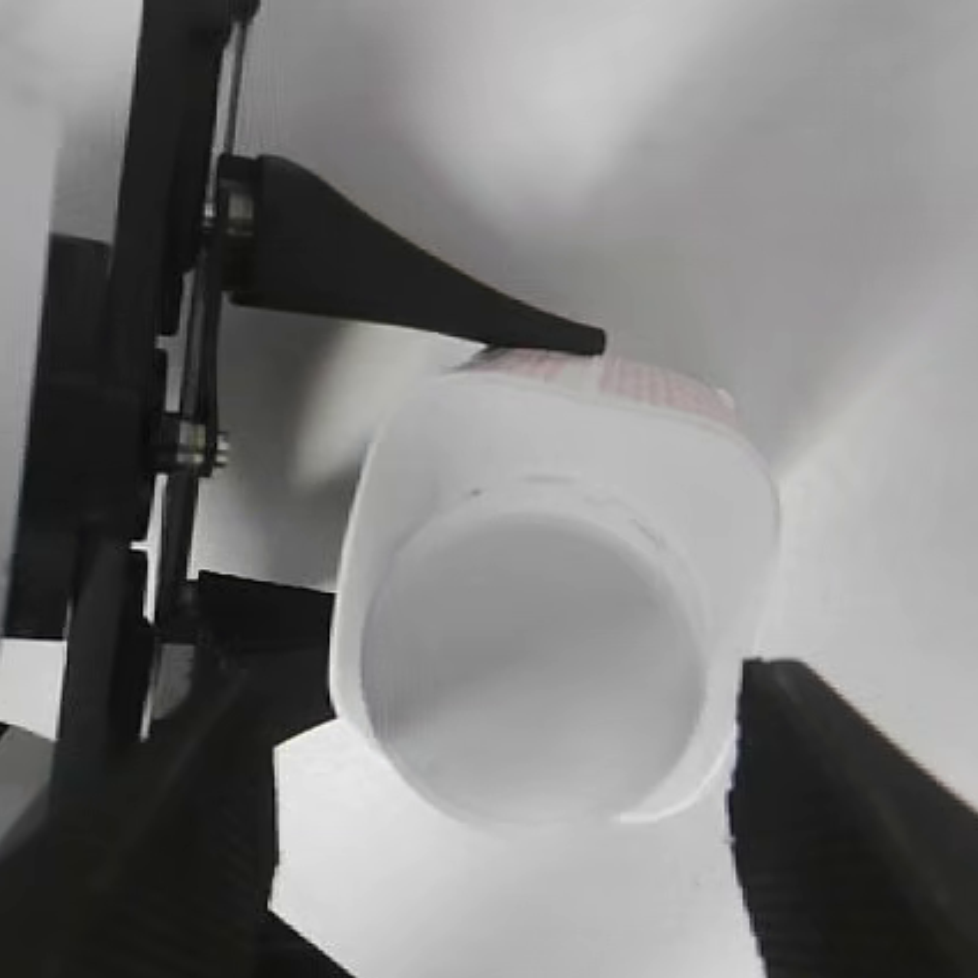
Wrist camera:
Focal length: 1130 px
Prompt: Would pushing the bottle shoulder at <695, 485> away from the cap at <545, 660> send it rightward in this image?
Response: yes

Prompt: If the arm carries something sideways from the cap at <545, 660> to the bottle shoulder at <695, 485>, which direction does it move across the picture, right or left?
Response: right

